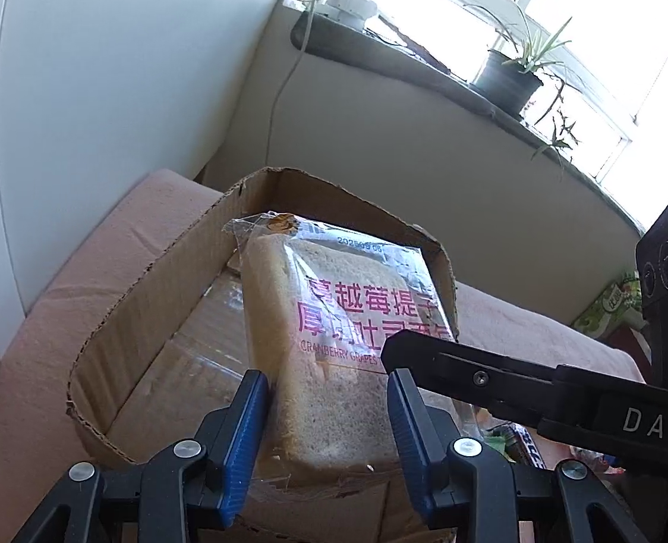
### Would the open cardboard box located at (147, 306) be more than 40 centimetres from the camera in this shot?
No

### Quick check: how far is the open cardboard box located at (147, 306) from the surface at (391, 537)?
17.2 centimetres

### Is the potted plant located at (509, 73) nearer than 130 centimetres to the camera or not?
Yes

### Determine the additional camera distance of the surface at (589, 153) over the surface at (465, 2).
39.6 centimetres

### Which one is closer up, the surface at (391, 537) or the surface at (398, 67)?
The surface at (391, 537)

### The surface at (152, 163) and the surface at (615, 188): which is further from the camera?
The surface at (615, 188)

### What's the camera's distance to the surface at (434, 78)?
63.0 centimetres

